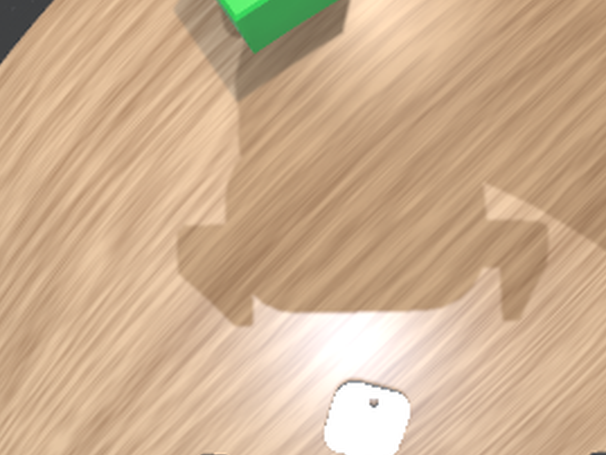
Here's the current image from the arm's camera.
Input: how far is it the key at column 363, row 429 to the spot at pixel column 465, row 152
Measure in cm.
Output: I'd say 10.2 cm.
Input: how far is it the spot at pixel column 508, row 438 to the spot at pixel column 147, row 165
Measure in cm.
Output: I'd say 16.2 cm.
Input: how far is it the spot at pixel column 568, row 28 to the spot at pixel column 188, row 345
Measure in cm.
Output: I'd say 17.6 cm.
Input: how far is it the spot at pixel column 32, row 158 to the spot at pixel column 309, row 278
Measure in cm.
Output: I'd say 11.1 cm.
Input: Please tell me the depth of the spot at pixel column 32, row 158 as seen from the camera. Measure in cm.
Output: 18.9 cm.
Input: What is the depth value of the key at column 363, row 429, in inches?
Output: It's roughly 7.3 in from the lens.
